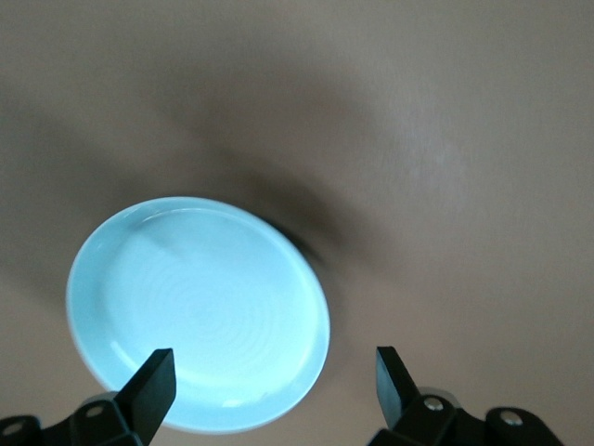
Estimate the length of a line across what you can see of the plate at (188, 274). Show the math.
Physical size ≈ 18.3 cm
Opposite edges: (83, 243), (314, 382)
Size in pixels = sqrt((314 - 83)^2 + (382 - 243)^2) = 270 px
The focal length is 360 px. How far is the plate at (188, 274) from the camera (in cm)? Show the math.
Depth = focal length * physical size / size in pixels = 360 * 18.3 / 270 = 24.4 cm
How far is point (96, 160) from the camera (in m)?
0.236
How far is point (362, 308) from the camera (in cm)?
24.7
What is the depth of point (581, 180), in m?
0.210
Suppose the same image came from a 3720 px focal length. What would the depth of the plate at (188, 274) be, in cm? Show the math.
Depth = focal length * physical size / size in pixels = 3720 * 18.3 / 270 = 252.1 cm
